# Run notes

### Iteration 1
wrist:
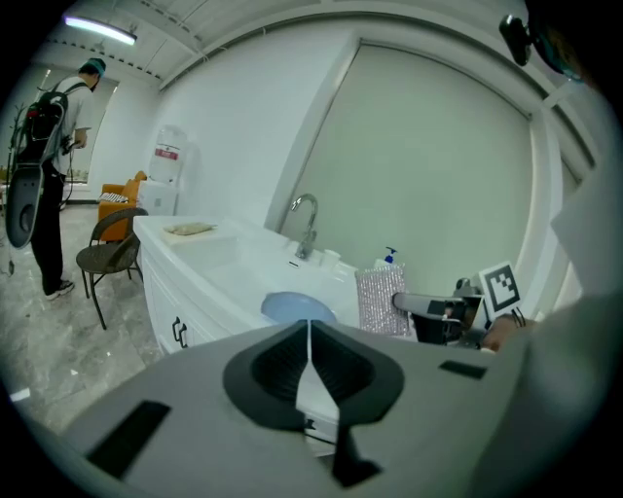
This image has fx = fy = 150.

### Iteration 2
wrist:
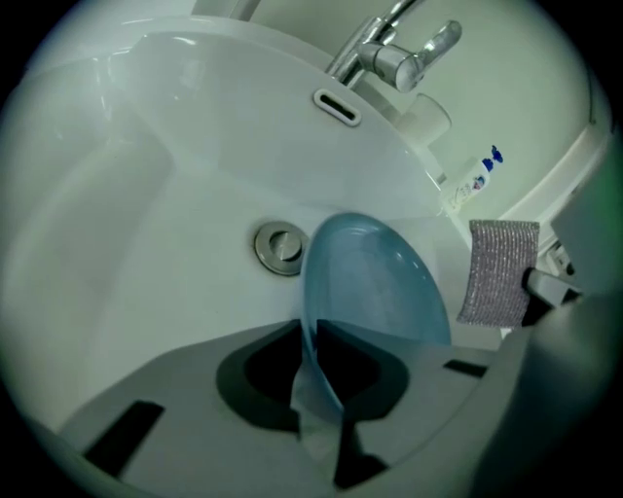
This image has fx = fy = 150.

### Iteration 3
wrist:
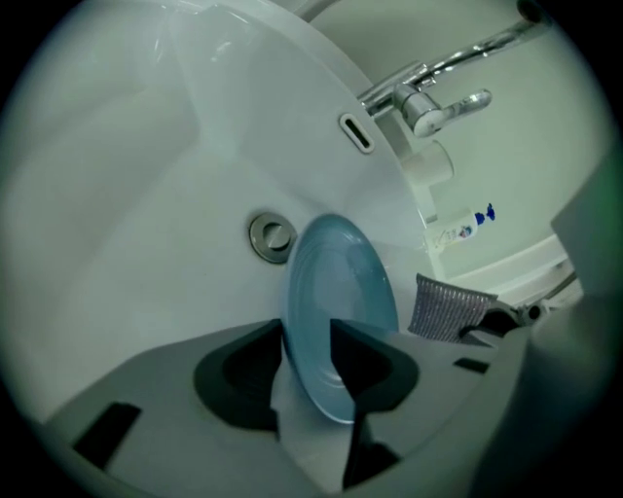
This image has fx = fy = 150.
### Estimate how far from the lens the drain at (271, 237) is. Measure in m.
0.161 meters.

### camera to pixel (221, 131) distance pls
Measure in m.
0.124 meters.

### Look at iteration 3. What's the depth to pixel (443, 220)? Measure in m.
0.285 meters.

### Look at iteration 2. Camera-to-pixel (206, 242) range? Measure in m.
0.110 meters.

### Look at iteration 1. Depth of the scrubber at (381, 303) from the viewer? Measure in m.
0.226 meters.

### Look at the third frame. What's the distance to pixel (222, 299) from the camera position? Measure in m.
0.116 meters.

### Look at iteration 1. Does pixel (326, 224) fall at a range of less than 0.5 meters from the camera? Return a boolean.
False

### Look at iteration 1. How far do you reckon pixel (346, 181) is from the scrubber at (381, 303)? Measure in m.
0.706 meters.

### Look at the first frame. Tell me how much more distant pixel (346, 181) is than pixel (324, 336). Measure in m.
0.665 meters.

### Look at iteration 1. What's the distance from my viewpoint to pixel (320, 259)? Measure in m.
0.639 meters.

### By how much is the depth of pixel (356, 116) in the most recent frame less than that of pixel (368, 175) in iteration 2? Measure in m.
0.046 meters.

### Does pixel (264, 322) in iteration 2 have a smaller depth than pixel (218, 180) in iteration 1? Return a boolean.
True

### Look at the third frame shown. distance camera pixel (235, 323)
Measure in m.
0.118 meters.

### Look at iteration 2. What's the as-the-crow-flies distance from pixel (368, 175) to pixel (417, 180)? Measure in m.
0.088 meters.

